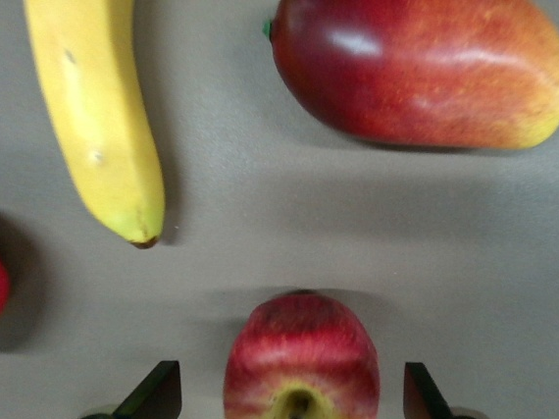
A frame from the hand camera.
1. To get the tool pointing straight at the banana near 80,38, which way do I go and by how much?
Translate 0.081 metres left and 0.141 metres up.
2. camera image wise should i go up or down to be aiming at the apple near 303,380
Move the hand up.
